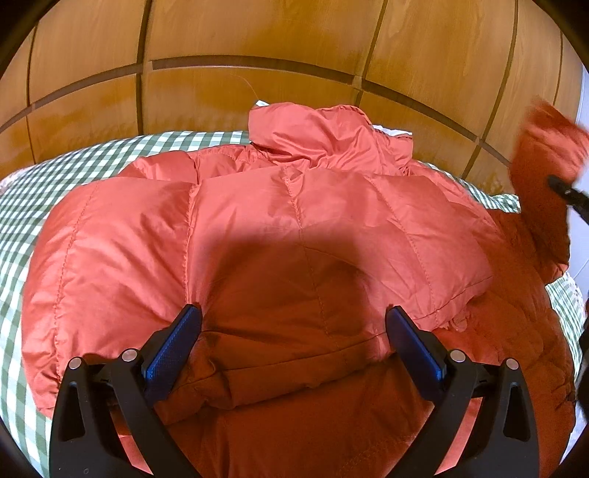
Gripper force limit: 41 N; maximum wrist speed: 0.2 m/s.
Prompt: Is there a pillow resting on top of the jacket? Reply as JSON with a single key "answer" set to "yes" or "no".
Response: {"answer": "no"}

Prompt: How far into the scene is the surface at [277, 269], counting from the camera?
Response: 0.119 m

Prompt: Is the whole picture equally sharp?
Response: No, the raised red fabric at the right edge is blurred, while the jacket in the middle is fairly sharp.

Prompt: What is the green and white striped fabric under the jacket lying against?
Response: The green and white fabric is checked rather than striped, and it lies against a wooden panelled headboard.

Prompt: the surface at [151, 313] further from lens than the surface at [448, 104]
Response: Nope

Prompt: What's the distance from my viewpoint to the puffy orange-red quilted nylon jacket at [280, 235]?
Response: 0.131 m

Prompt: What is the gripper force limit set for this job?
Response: 41 N

